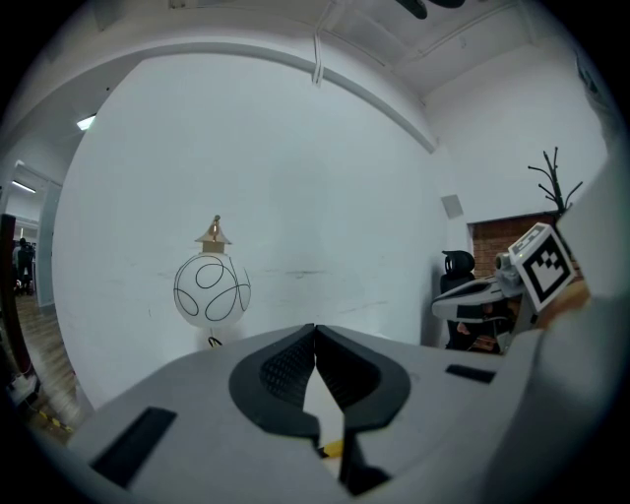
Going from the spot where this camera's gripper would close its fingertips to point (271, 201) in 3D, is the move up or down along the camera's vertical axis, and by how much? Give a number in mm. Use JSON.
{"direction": "up", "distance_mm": 211}

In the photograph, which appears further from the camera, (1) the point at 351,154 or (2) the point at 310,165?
(1) the point at 351,154

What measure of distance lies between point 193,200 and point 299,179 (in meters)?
0.34

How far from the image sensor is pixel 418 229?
2.646 ft

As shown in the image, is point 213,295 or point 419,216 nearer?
point 213,295

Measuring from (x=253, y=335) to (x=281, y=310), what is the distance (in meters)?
0.11

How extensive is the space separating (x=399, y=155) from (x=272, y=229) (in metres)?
0.94

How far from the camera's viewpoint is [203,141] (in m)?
0.34

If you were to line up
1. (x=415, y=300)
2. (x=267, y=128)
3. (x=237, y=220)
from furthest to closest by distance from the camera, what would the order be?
(x=415, y=300)
(x=267, y=128)
(x=237, y=220)

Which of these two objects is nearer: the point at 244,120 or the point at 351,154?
the point at 244,120

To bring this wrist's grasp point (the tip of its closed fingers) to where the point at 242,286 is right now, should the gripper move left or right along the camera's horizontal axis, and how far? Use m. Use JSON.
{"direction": "left", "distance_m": 0.127}

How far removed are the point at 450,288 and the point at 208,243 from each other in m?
1.09

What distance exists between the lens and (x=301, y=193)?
484 millimetres

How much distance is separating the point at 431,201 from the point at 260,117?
48.24 inches

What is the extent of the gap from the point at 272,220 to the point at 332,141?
0.45m

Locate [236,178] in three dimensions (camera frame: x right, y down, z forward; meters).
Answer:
(-0.239, -0.223, 0.395)

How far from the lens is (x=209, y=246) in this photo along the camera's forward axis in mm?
221

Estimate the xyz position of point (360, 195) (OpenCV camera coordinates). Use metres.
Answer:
(0.193, -0.242, 0.600)

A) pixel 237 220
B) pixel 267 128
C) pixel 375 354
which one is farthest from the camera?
pixel 267 128

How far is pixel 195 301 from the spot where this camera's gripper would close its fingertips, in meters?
0.19

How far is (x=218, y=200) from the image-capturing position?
37.1 cm

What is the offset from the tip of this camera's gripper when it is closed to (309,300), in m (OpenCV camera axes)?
(-0.028, 0.109, 0.368)

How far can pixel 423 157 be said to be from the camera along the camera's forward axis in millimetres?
998

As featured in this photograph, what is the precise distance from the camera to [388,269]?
0.65m

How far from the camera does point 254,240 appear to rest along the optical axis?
0.41 meters

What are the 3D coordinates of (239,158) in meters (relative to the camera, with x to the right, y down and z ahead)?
(-0.241, -0.295, 0.397)

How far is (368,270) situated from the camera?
1.952 feet
